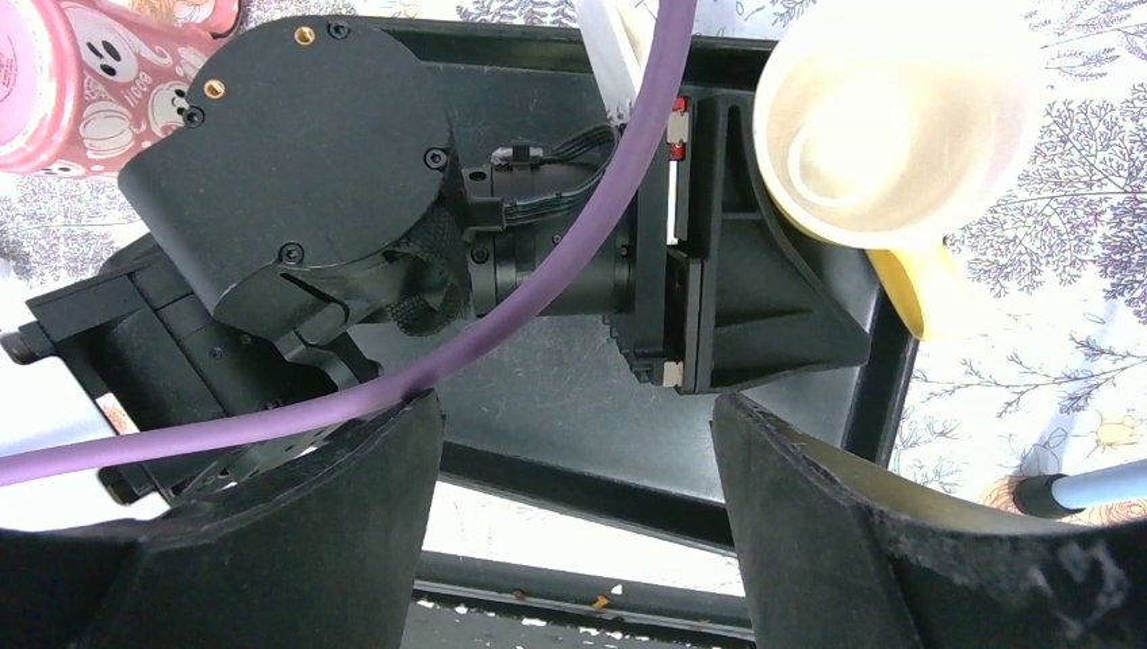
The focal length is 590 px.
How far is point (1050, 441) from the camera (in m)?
0.269
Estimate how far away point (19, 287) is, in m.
0.423
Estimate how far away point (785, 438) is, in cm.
10.5
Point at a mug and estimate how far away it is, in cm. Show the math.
Pixel: (870, 183)
Edges: (755, 96), (1008, 185)
Apparent size = sqrt((1008 - 755)**2 + (185 - 96)**2) = 268 px
Physical size ~ 7.8 cm
Depth = focal length * physical size / apparent size = 590 * 7.8 / 268 = 17.2 cm
